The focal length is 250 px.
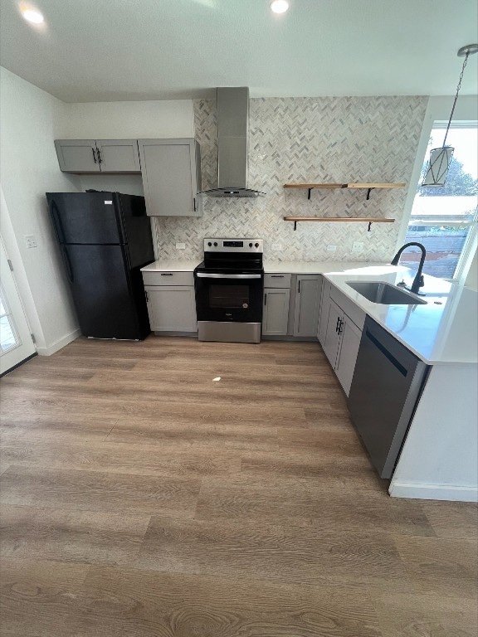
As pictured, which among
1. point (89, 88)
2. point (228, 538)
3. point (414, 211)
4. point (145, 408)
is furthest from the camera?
point (414, 211)

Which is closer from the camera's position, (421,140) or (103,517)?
(103,517)

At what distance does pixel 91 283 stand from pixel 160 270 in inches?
31.9

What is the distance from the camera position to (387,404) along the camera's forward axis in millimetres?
1380

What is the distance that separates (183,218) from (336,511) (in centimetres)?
324

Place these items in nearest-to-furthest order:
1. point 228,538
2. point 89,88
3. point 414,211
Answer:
point 228,538 → point 89,88 → point 414,211

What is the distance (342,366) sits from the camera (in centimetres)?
215

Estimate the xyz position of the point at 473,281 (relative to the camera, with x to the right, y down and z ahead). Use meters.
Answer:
(2.79, -0.44, 2.97)

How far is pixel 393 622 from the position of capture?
0.98 metres

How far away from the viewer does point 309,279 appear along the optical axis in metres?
2.79

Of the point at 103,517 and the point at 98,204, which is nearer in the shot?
the point at 103,517

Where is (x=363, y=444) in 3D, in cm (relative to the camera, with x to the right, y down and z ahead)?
(87, 88, 175)

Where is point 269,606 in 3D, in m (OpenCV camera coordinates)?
(0.12, 1.18, 1.03)

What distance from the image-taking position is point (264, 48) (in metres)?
1.91

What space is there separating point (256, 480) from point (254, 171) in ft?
10.3

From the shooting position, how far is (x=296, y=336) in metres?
3.08

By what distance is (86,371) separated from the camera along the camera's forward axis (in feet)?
8.36

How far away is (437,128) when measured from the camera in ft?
9.27

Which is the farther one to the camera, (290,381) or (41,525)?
(290,381)

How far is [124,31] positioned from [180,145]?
0.95m

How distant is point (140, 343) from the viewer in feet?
10.1

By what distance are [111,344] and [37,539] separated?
2074 millimetres

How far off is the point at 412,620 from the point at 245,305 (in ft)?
7.90
